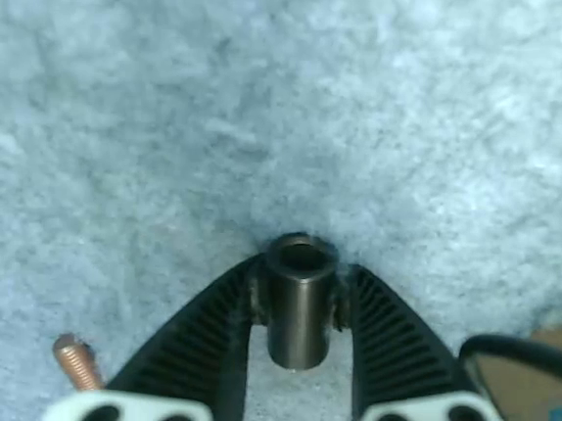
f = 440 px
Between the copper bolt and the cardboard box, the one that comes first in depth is the cardboard box.
